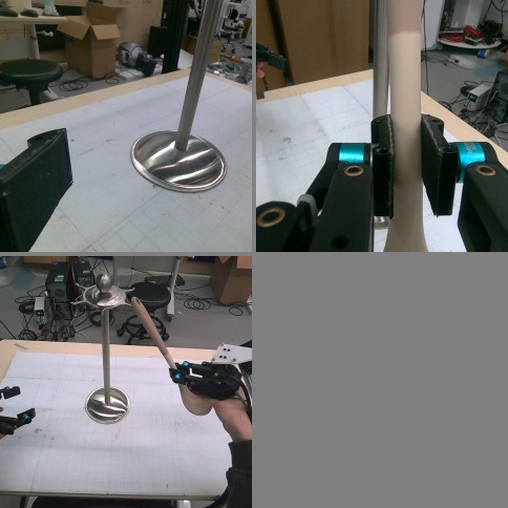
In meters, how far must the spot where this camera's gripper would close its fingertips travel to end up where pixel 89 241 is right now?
0.173

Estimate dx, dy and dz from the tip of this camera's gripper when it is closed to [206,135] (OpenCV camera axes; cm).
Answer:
(12.6, 1.1, 30.0)

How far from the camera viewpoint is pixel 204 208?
268 mm

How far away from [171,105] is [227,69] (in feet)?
6.891

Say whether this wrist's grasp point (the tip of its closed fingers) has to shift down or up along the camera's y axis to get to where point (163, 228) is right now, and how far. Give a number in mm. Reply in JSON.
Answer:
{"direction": "down", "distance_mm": 104}

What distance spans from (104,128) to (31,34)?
5.719ft

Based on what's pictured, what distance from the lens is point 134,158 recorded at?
1.118ft

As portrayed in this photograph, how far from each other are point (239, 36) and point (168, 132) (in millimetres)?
4371

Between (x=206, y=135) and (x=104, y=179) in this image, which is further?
(x=206, y=135)

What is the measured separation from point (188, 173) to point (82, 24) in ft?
7.088

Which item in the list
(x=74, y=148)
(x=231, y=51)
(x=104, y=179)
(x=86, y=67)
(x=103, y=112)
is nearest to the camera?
(x=104, y=179)

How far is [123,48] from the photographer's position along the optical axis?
2738 millimetres

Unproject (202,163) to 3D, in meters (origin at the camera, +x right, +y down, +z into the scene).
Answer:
(0.115, 0.056, 0.333)

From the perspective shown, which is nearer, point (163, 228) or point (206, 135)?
point (163, 228)

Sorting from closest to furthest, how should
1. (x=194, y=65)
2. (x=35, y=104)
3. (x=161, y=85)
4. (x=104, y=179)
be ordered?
1. (x=194, y=65)
2. (x=104, y=179)
3. (x=161, y=85)
4. (x=35, y=104)

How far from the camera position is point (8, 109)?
5.702ft

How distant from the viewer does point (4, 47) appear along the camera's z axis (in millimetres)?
1903

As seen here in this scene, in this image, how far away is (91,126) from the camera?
16.55 inches

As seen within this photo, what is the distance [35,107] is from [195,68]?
1.087 ft

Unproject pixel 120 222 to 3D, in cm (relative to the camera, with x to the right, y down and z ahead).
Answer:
(-0.6, 10.5, 25.2)

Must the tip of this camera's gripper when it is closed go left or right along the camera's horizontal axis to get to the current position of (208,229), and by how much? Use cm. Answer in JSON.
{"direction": "right", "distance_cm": 6.7}

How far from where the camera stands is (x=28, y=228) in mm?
65

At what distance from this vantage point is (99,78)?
8.007 feet

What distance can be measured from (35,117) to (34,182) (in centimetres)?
39.6

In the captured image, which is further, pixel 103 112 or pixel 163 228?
pixel 103 112

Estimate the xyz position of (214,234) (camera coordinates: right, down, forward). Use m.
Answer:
(0.097, 0.119, 0.238)

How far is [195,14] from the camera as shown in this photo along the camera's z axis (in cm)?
316.9
